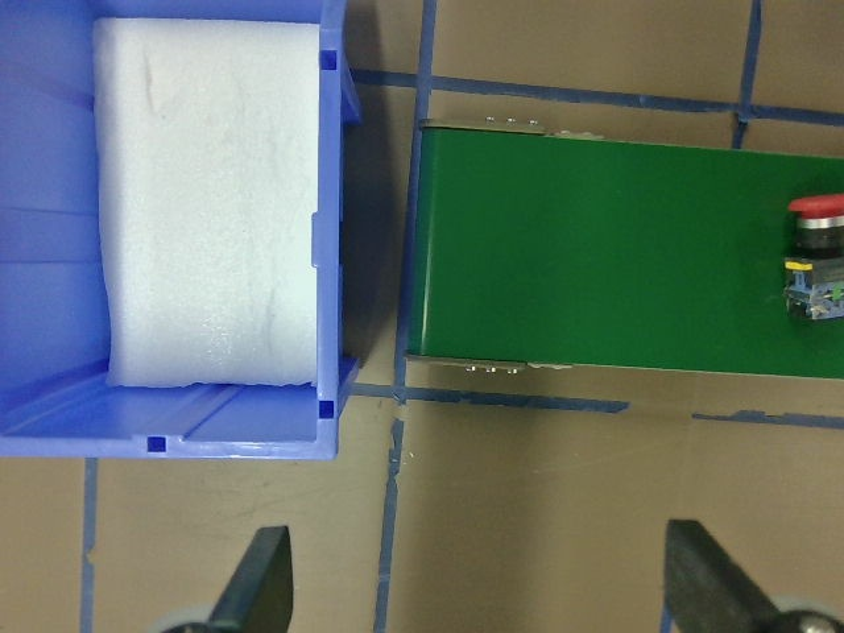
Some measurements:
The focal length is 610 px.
In the left-right direction, the blue plastic bin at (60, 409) is displaced from the claw by 25.0 centimeters to the left.
Depth-wise, along the approach, the blue plastic bin lies in front of the fingers by 22.9 centimeters.
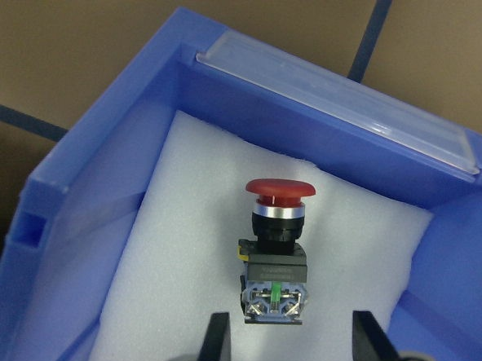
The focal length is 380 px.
In the left-right direction, the blue plastic bin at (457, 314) is displaced from the claw by 8.9 centimeters to the right.
Depth-wise, along the approach, the blue plastic bin lies in front of the fingers by 3.4 centimeters.
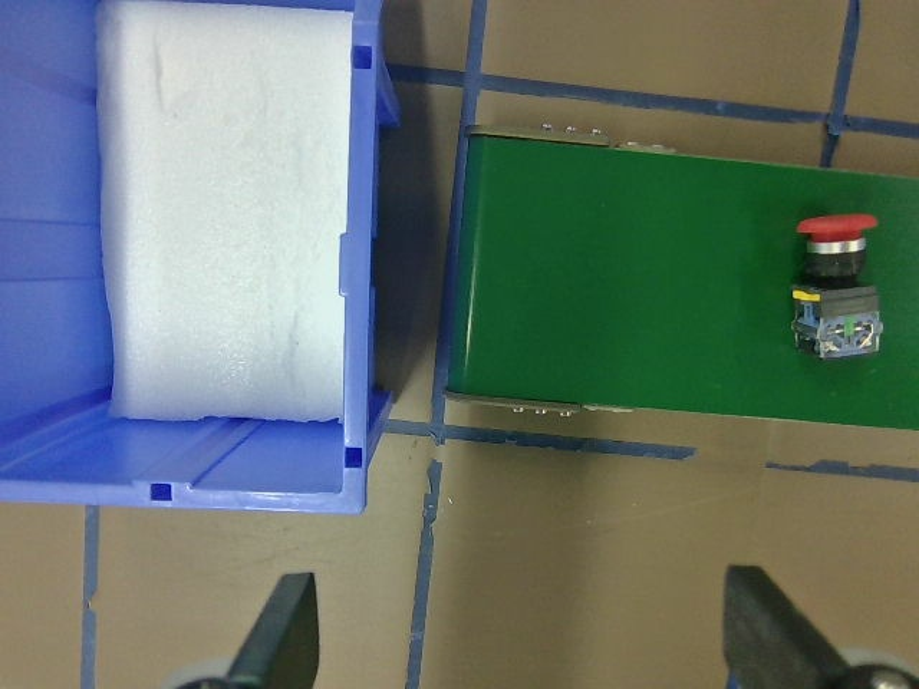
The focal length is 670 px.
In the left-right direction, the blue plastic bin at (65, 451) is displaced from the claw by 23.7 centimeters to the left.
Depth-wise, along the approach, the blue plastic bin lies in front of the fingers by 20.9 centimeters.
